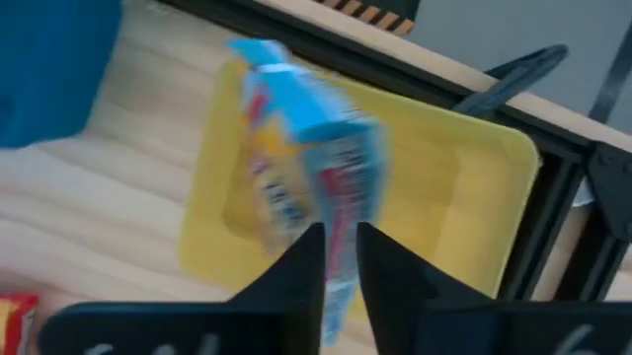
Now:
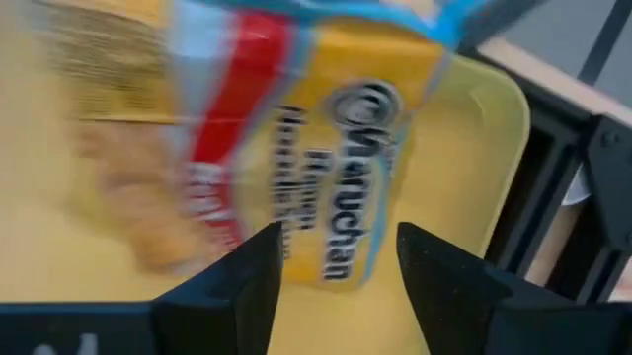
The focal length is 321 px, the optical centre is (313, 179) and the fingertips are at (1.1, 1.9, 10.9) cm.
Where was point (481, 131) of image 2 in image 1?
[508, 162]
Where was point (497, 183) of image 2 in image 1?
[522, 192]
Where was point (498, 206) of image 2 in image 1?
[520, 209]
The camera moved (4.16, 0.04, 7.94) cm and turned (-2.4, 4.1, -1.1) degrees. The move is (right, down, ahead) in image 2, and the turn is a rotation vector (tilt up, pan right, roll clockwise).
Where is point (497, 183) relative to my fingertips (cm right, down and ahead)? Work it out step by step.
Match in image 1: (522, 192)
Lens distortion: small
Without the rotation = (522, 192) rotated by (2.4, -4.1, 1.1) degrees = (490, 182)
Disparity in x = 490 − 497 = -7 px, too small to triangulate
Depth by eye ≈ 15.6 cm
Right of the camera = (x − centre x) × depth ÷ focal length = (497 − 313) × 15.6 ÷ 321 = 8.9 cm
Down from the camera = (y − centre y) × depth ÷ focal length = (183 − 179) × 15.6 ÷ 321 = 0.2 cm
Offset = (right, down, depth) − fingertips = (8.9, 0.2, 15.6) − (1.1, 1.9, 10.9) = (7.8, -1.7, 4.7) cm
Between the fingers? no
